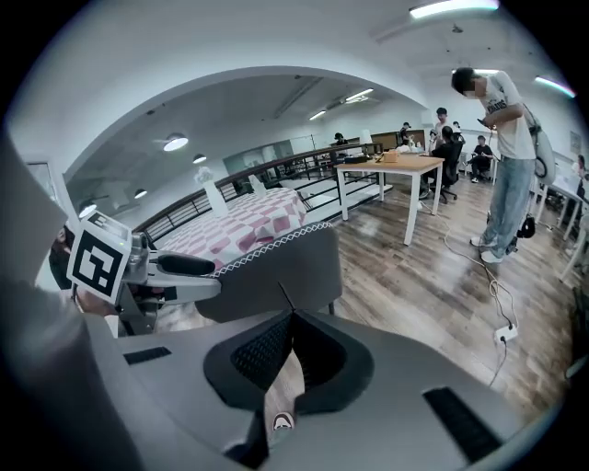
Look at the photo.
**Question:** How far off is point (338,272) from whoever took this picture, in inches? Round it.
**Answer:** Approximately 14 in.

**Question:** How far off is point (277,281) from whoever took this picture, in inches? Round it.
**Answer:** Approximately 10 in.

**Question:** How far off is point (344,306) from whoever took this picture, in inches? Round it.
**Answer:** Approximately 35 in.

**Question:** How far off is point (228,225) from whoever took this picture, in inches? Round it.
**Answer:** Approximately 25 in.

**Question:** How far off is point (357,189) from whoever took this picture, in inches? Round it.
**Answer:** Approximately 90 in.

